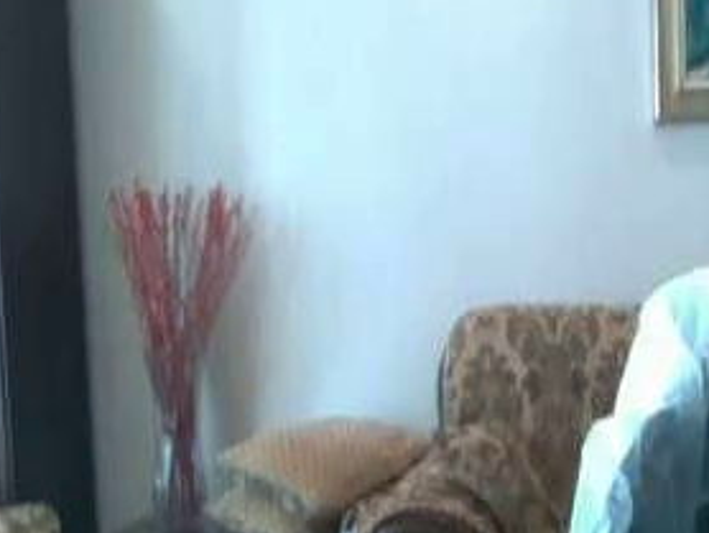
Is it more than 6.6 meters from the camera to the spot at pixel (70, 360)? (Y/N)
N
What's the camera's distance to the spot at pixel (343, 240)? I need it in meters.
around 2.72 meters
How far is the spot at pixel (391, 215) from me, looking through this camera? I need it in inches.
around 106 inches
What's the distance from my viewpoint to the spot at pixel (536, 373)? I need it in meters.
around 2.26 meters
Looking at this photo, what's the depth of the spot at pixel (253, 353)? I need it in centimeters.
around 277 centimeters
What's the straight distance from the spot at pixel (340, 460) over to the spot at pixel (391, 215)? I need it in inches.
around 28 inches
